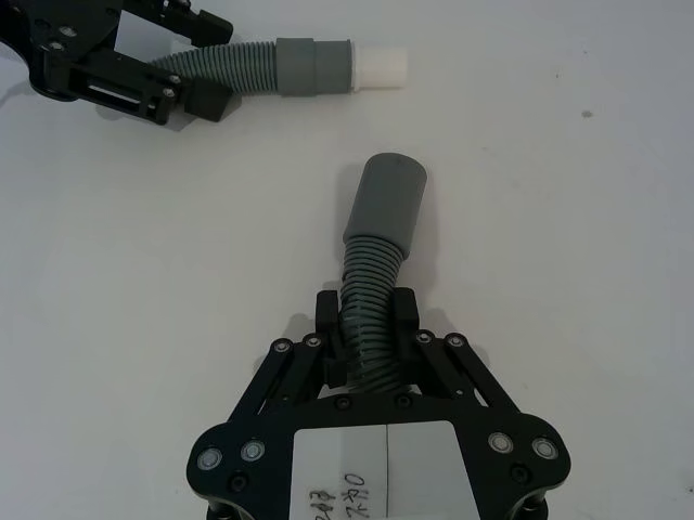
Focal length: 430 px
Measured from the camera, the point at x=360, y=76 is 21.2 cm away.
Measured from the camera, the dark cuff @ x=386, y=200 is 17.9 cm away.
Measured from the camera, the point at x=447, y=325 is 18.3 cm away.
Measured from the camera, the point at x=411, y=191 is 18.4 cm away.
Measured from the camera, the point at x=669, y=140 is 20.7 cm away.
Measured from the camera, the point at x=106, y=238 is 20.0 cm away.
